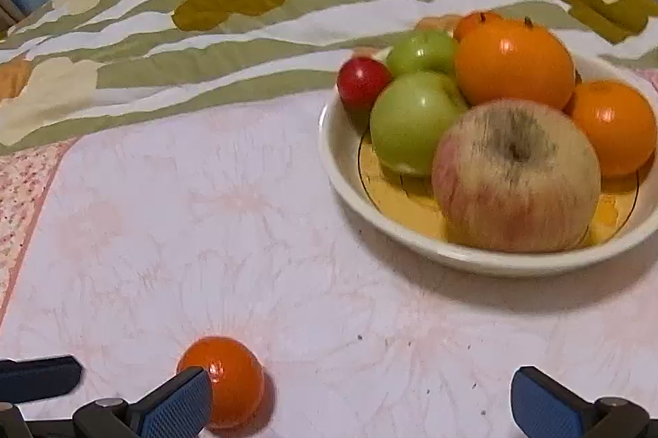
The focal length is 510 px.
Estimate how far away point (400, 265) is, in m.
0.24
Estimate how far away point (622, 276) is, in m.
0.22
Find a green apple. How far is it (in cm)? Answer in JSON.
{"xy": [416, 107], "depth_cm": 23.8}
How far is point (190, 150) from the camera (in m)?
0.32
